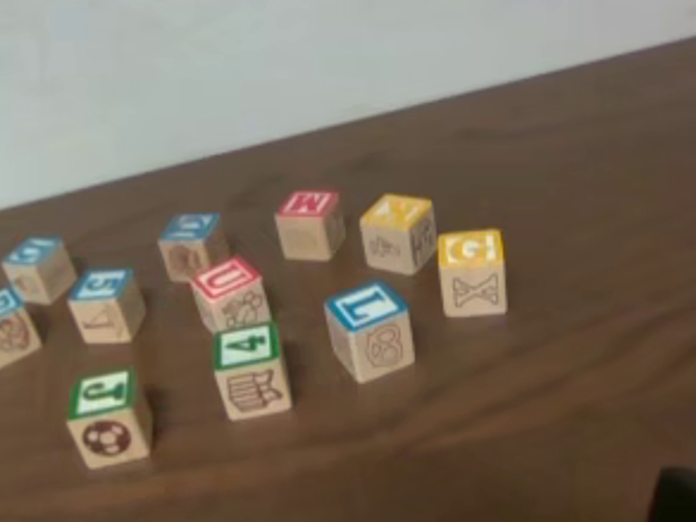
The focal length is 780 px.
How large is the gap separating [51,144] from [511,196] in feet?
1.13

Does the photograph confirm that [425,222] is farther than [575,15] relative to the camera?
No

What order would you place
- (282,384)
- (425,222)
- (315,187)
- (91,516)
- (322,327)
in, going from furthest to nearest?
(315,187), (425,222), (322,327), (282,384), (91,516)

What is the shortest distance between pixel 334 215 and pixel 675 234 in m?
0.18

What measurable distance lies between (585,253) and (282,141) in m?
0.27

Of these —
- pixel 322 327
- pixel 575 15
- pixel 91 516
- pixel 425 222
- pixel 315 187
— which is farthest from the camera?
pixel 575 15

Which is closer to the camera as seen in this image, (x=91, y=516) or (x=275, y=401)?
(x=91, y=516)

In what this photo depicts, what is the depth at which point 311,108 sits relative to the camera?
60.8 centimetres

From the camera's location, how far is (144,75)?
0.57m

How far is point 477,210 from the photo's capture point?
0.48 m

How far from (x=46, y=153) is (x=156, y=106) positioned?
0.10m

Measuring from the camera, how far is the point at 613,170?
491mm

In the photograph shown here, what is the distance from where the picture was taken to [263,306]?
1.310 feet

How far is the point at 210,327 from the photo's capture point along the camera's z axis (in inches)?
15.92

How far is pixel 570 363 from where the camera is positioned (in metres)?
0.35

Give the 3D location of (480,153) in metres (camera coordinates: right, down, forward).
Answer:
(0.086, -0.071, 0.536)

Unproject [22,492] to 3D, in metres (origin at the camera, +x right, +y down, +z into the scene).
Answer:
(-0.146, 0.105, 0.330)

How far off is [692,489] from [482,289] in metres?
0.29

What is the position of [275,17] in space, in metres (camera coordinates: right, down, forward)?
(-0.054, -0.178, 0.568)

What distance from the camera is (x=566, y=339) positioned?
14.44 inches

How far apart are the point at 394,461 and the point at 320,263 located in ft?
0.52

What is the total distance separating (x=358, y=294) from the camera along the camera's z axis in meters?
0.37

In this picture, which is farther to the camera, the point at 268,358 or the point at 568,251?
the point at 568,251
